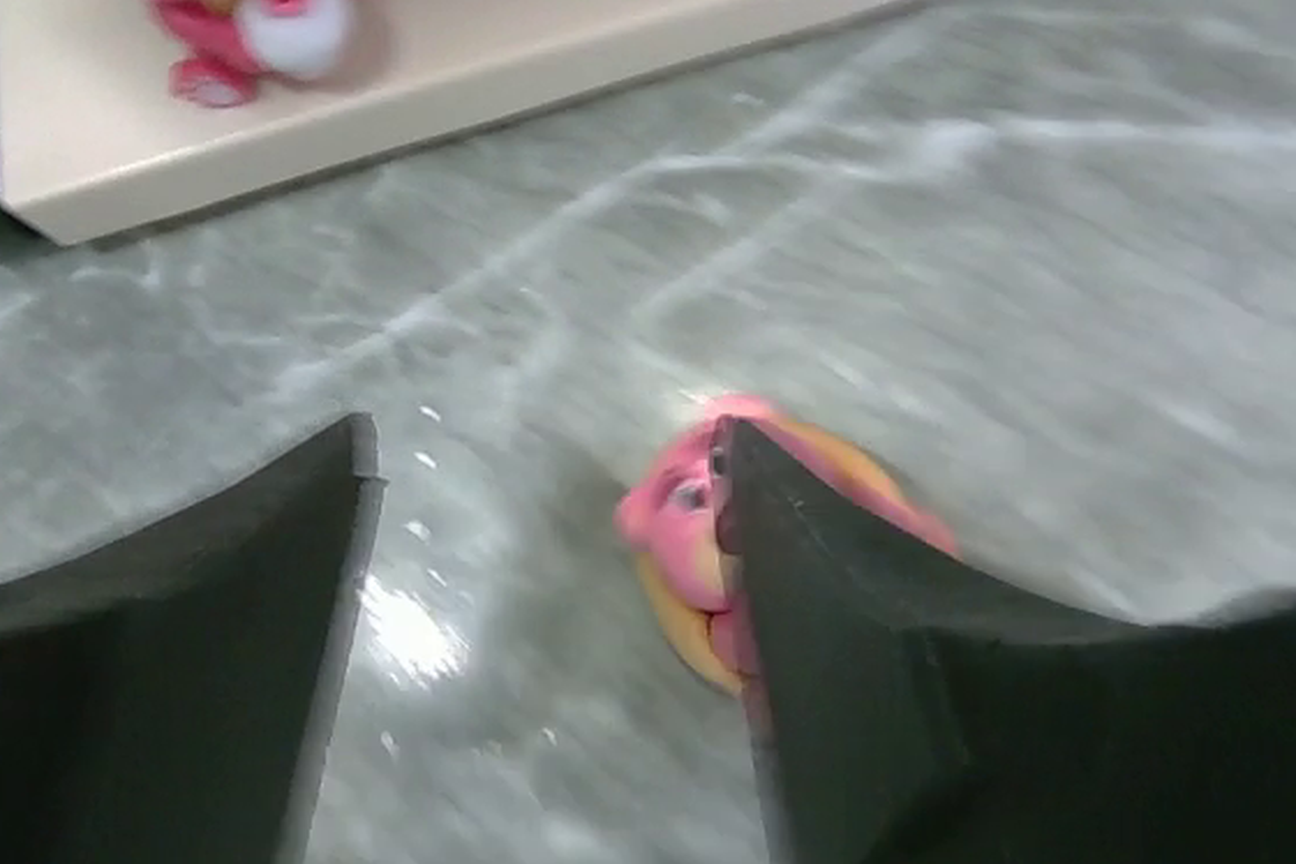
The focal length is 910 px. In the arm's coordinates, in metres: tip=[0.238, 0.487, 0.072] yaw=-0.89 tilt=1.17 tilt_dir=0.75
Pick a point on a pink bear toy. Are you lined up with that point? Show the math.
Pink bear toy: pixel (666, 516)
Going straight down, the gripper lands at: (588, 478)
Gap right in the picture ≈ 0.019 m
Gap up in the picture ≈ -0.010 m
Picture right, in the arm's axes = (cos(yaw), sin(yaw)) = (cos(-0.89), sin(-0.89)) = (0.629, -0.777)
Picture up, in the arm's axes = (-sin(yaw), cos(yaw)) = (0.777, 0.629)
Move = gap right × picture right + gap up × picture up = 0.019 × (0.629, -0.777) + (-0.010) × (0.777, 0.629) = (0.004, -0.021) m
Goal = tip + move = (0.238, 0.487) + (0.004, -0.021) = (0.242, 0.466) m
Length of the move = √(0.004² + (-0.021)²) = 0.021 m
Lined up (within 0.02 m)? 0.021 ≥ 0.02, so no
